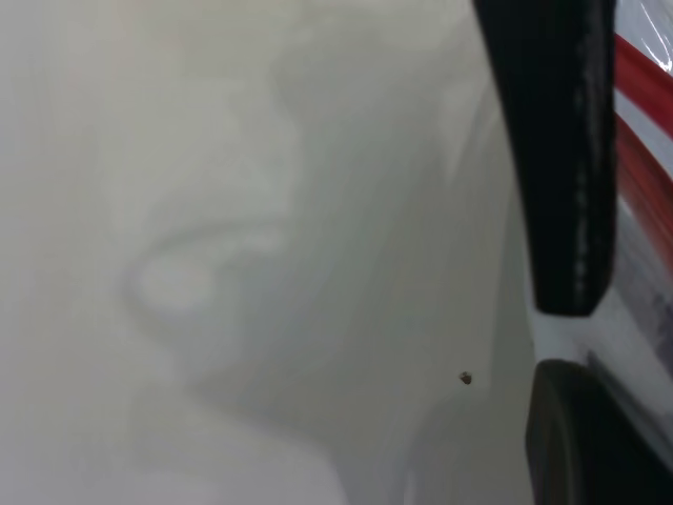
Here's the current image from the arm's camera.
Camera-to-point at [247, 69] range, in mm? Format: JSON
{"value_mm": 327}

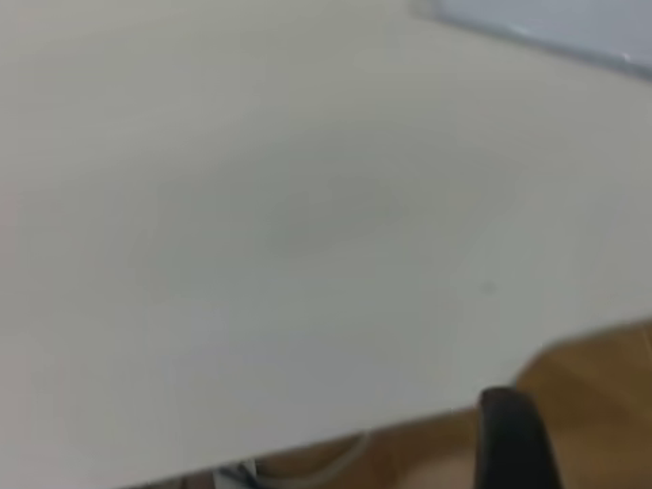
Camera-to-point at [129, 335] range, in mm? Format: JSON
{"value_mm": 469}

